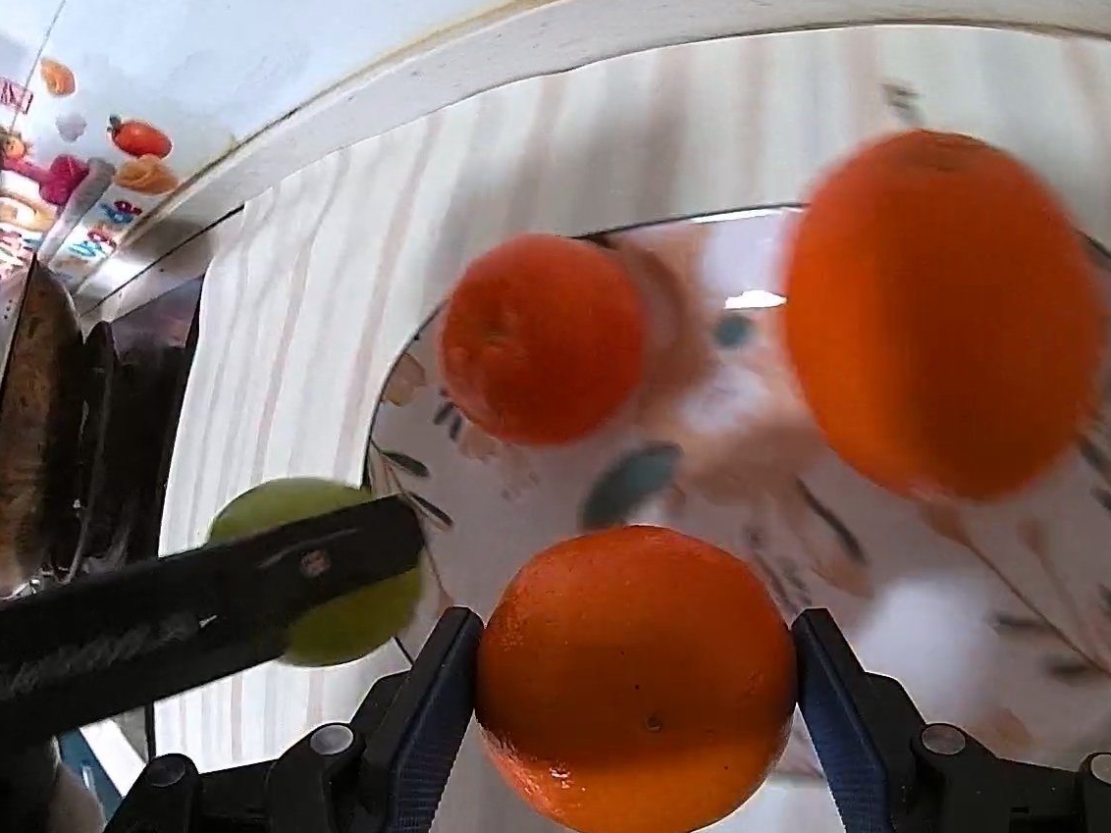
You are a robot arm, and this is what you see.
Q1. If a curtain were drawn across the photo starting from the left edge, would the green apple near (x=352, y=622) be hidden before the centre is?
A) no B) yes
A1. B) yes

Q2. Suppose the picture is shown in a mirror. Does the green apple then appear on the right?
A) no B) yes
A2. B) yes

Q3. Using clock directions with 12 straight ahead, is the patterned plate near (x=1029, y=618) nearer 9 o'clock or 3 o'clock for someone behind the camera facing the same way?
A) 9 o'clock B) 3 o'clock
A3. B) 3 o'clock

